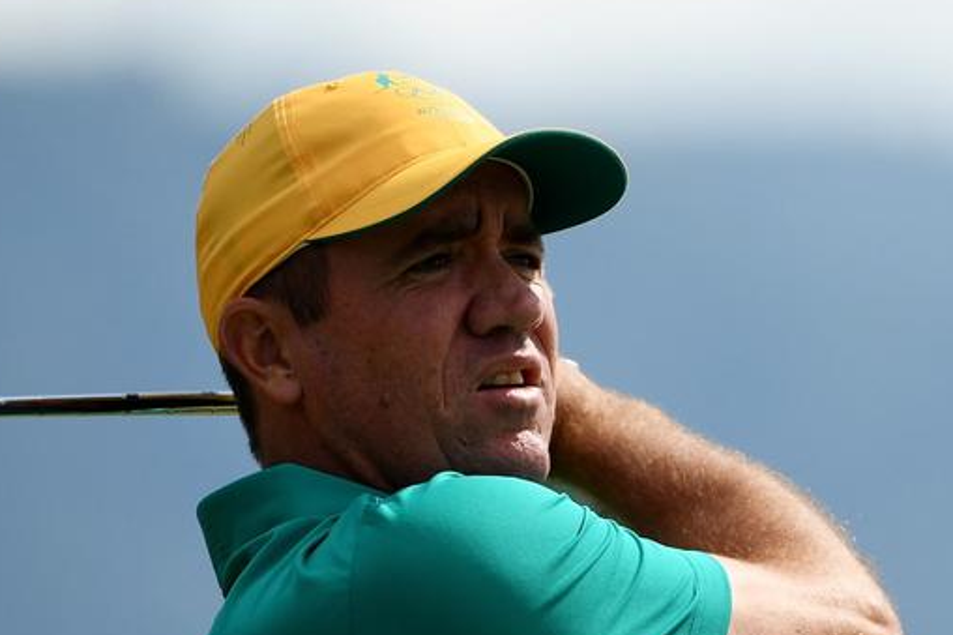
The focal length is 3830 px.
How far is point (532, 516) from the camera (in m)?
2.02
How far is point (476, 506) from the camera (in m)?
2.01
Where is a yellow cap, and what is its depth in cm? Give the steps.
Pixel: (371, 173)
Edges: (197, 210), (611, 148)
Span in pixels = sqrt((611 - 197)^2 + (210 - 148)^2) = 419 px
Actual span ≈ 23.6 cm
Distance = focal length * actual span / span in pixels = 3830 * 23.6 / 419 = 215.7 cm
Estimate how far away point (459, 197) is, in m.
2.18
